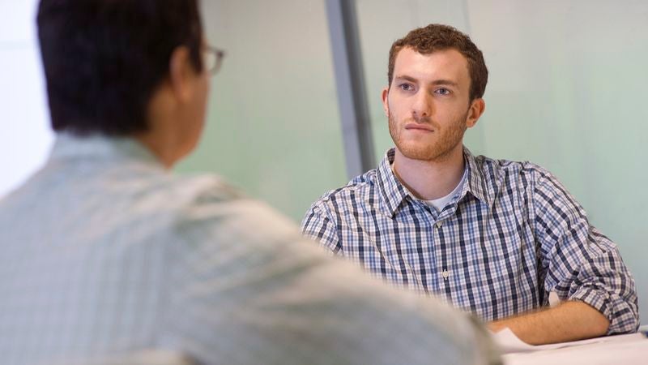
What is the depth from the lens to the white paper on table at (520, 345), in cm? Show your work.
Edges: (493, 339), (607, 339)
True size across the line of sight ≈ 14.7 cm
Apparent size = 607 - 493 = 114 px
Focal length ≈ 1500 px
Distance = focal length × true size / apparent size = 1500 × 14.7 / 114 = 193.4 cm
